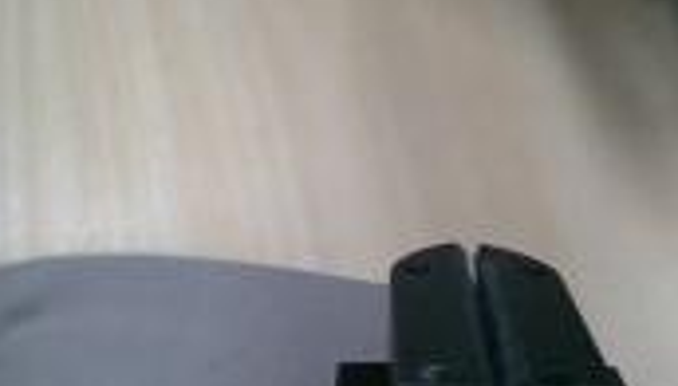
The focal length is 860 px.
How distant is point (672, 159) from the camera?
168mm

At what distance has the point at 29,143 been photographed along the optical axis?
16.9 cm

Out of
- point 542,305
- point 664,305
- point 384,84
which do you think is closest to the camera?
point 542,305

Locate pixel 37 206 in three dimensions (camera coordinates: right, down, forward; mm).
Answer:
(-56, 3, 162)

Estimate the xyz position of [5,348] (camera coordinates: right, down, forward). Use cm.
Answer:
(-5.7, 2.7, 14.8)

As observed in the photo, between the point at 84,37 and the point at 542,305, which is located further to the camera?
the point at 84,37

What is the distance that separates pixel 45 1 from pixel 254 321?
86 millimetres

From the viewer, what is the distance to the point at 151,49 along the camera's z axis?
0.591 feet

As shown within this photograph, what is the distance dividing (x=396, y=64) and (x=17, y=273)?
0.275ft

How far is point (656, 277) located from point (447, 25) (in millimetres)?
69

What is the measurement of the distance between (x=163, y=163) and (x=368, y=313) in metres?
0.050

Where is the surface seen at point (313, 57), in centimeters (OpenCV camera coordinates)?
(-0.5, -2.8, 18.0)

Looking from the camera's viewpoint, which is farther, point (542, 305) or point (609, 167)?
point (609, 167)

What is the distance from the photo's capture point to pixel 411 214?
0.162 metres

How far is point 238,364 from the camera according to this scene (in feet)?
0.481

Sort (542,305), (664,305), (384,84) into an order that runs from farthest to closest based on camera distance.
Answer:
(384,84) → (664,305) → (542,305)

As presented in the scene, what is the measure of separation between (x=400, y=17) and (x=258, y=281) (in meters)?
0.067

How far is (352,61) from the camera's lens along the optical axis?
179mm

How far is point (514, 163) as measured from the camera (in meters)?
0.167

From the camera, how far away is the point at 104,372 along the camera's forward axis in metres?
0.146

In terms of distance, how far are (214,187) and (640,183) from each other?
0.271 feet

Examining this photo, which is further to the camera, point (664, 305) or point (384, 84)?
point (384, 84)

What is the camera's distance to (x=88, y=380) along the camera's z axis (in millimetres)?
145
